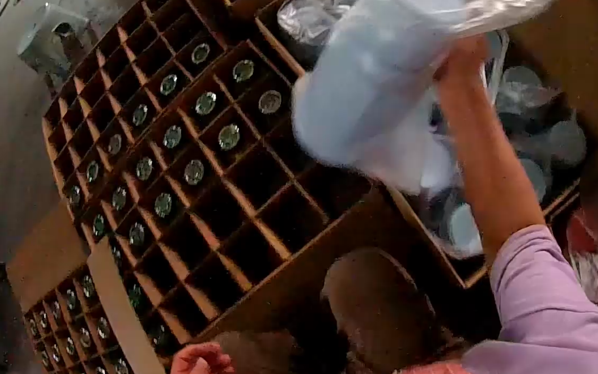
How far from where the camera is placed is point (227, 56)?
2.368 ft

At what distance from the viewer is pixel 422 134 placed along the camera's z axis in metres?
0.423

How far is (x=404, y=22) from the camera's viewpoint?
0.813ft

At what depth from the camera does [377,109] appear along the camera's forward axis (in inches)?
14.40

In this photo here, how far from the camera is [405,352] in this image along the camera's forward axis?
1.240 ft

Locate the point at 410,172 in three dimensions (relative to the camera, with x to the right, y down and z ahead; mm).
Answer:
(157, -21, 449)

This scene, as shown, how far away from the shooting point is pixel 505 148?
12.20 inches

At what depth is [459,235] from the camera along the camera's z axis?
51.2cm

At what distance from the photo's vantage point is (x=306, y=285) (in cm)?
61.0

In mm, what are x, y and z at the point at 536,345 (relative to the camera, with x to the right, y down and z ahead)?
(173, 120, 177)

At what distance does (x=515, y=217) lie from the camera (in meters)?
0.301

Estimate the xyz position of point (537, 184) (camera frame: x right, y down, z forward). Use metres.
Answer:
(0.432, -0.007, 0.487)

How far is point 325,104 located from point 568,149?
477 millimetres
